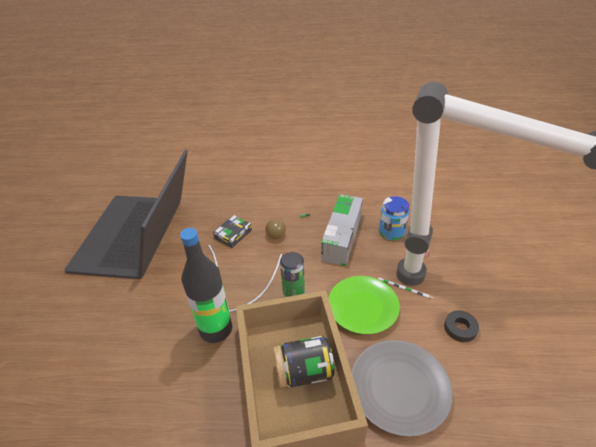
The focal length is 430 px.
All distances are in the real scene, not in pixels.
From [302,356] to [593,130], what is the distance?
140.1cm

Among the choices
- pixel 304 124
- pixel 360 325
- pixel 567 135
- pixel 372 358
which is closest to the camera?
pixel 567 135

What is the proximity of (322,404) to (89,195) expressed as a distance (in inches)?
38.57

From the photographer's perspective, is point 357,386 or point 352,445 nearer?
point 352,445

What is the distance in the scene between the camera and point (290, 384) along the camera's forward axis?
2.694ft

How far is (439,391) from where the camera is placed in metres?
0.841

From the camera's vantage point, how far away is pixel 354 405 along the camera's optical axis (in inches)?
30.00

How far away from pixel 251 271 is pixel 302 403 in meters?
0.368

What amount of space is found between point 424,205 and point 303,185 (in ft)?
1.730

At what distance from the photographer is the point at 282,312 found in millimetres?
955

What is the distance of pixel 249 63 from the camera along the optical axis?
6.786ft

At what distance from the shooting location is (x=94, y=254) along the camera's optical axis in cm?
114.5

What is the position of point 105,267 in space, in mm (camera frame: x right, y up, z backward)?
(-499, -113, -1110)

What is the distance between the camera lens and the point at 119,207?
50.61 inches

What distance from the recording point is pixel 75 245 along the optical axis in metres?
1.189

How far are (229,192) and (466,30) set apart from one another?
174.3 cm

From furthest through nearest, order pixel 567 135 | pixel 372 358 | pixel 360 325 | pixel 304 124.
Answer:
pixel 304 124 → pixel 360 325 → pixel 372 358 → pixel 567 135

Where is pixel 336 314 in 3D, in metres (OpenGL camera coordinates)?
(0.087, -0.206, -0.977)

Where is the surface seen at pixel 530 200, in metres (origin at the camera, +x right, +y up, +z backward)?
(0.685, 0.067, -1.266)

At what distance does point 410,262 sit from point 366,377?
292mm

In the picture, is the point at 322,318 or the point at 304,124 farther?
the point at 304,124

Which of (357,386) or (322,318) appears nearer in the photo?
(357,386)

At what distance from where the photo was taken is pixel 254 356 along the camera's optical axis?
0.919m
